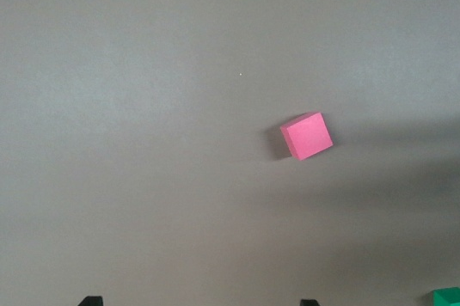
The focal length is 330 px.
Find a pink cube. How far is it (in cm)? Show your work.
Pixel: (307, 136)
Edge pixels: (299, 117), (315, 153)
Size in pixels = sqrt((315 - 299)**2 + (153 - 117)**2) = 39 px
Actual size ~ 6.5 cm
Depth = focal length * actual size / size in pixels = 330 * 6.5 / 39 = 55.0 cm
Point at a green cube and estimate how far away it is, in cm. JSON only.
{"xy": [454, 304], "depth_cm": 62.4}
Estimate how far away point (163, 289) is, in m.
0.663
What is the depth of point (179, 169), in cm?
60.9
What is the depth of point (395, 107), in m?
0.587
